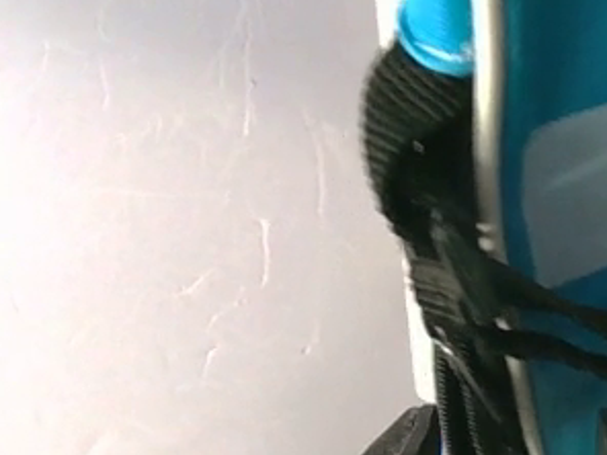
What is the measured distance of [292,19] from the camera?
81.9 cm

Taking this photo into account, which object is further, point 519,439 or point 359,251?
point 359,251

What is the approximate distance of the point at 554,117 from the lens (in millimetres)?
108

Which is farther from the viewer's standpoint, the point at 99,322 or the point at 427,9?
the point at 99,322

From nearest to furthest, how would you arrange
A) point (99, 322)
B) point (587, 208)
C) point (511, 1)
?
point (511, 1) < point (587, 208) < point (99, 322)

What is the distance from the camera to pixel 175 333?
0.795 m

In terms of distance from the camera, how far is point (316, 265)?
82.0 centimetres

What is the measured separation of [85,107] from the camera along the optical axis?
783 mm

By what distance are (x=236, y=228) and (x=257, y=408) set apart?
0.524 feet

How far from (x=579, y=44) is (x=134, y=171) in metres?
0.706

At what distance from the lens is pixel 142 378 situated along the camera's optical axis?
0.788 meters

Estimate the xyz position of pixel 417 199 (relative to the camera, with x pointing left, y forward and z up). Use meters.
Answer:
(-0.014, 0.113, 0.004)

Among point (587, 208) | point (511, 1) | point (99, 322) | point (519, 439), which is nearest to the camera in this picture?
point (511, 1)

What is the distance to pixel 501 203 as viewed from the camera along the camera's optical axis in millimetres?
111

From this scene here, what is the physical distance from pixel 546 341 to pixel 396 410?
0.732 meters

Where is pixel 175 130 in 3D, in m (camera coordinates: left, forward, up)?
(0.101, 0.798, 0.079)

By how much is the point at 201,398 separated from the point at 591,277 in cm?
69.8

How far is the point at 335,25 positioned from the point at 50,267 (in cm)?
31.6

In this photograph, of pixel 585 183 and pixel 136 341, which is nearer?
pixel 585 183

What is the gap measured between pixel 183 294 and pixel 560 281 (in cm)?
68.8

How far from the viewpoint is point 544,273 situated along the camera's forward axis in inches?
4.74

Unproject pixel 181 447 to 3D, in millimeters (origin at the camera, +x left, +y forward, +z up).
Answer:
(101, 794, -190)

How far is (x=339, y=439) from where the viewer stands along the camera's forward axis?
82.3 centimetres
